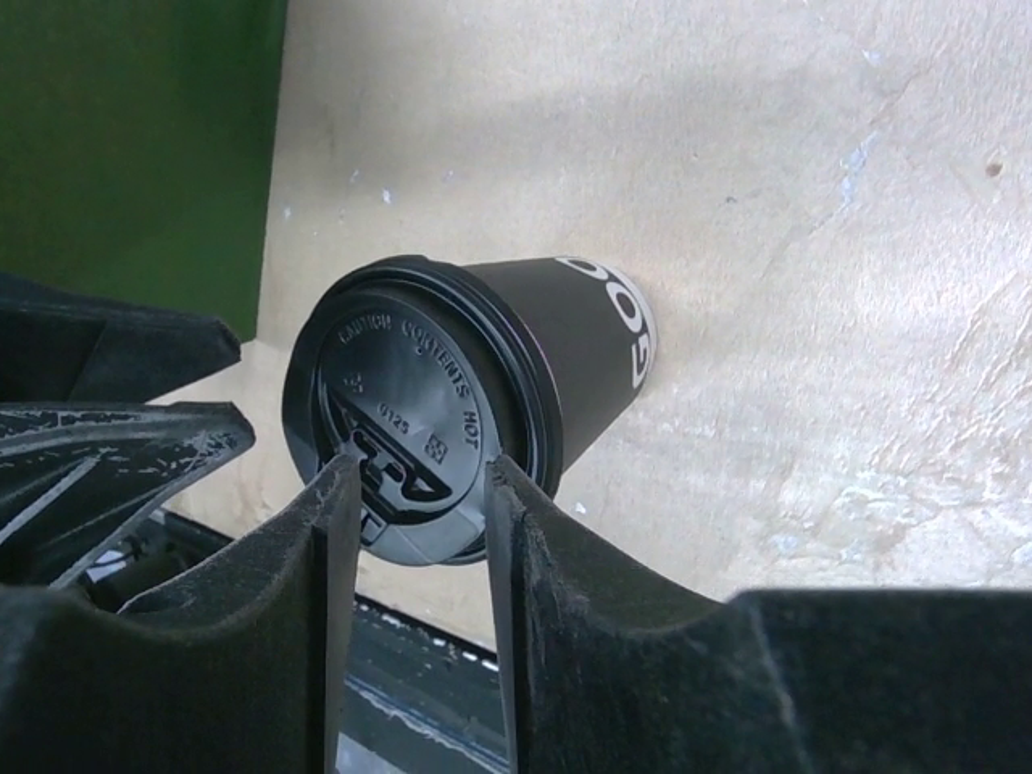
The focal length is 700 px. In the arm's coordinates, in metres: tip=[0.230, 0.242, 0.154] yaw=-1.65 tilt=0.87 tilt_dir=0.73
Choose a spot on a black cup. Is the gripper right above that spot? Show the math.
Black cup: at (465, 363)
Where the gripper would land: (514, 423)
Offset right in the picture ≈ -0.009 m
Offset up in the picture ≈ 0.015 m
Picture right, in the arm's axes = (cos(yaw), sin(yaw)) = (cos(-1.65), sin(-1.65)) = (-0.079, -0.997)
Picture up, in the arm's axes = (-sin(yaw), cos(yaw)) = (0.997, -0.079)
Move = offset right × picture right + offset up × picture up = -0.009 × (-0.079, -0.997) + 0.015 × (0.997, -0.079) = (0.016, 0.008) m
Goal = tip + move = (0.230, 0.242) + (0.016, 0.008) = (0.246, 0.250) m
Length of the move = √(0.016² + 0.008²) = 0.018 m
Lined up (within 0.02 m)? 0.018 < 0.02, so yes
